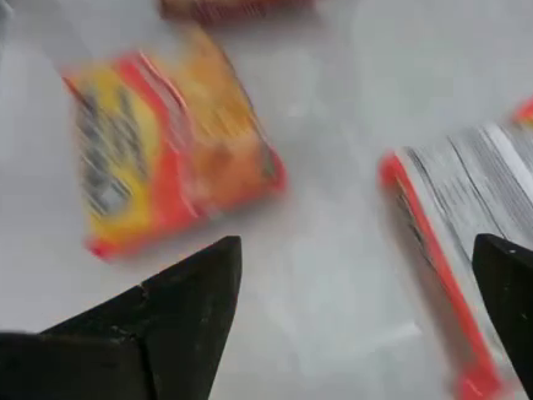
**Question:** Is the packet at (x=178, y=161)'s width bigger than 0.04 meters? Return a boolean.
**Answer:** True

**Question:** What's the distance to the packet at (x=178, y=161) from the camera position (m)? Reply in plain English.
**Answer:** The z-distance from the camera to the packet at (x=178, y=161) is 0.227 meters.

